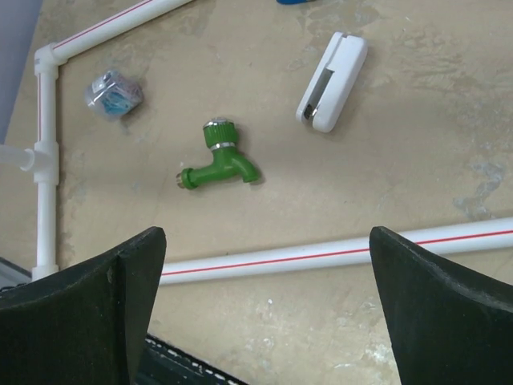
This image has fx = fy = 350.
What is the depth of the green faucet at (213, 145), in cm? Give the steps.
Actual size ≈ 7.0 cm
Edge pixels: (211, 119), (218, 180)
Apparent size = √((218 - 211)² + (180 - 119)²) = 61 px
Depth = focal length × actual size / apparent size = 350 × 7.0 / 61 = 40.2 cm
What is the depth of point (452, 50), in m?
0.343
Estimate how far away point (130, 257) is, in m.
0.113
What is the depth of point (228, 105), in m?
0.440
